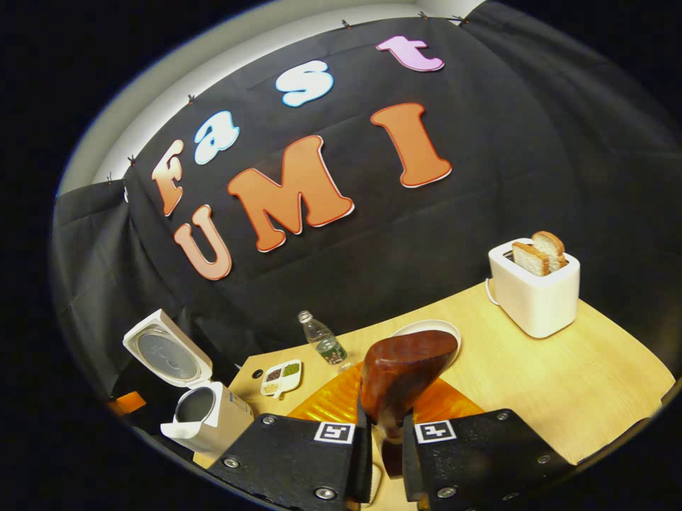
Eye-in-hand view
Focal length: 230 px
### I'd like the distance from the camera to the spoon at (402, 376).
6.5 centimeters.

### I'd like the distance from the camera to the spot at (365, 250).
74.7 centimeters.

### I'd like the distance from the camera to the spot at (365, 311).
82.6 centimeters.

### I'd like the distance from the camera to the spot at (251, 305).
92.0 centimeters.

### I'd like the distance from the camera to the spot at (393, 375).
6.5 centimeters.

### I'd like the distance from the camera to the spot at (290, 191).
71.8 centimeters.

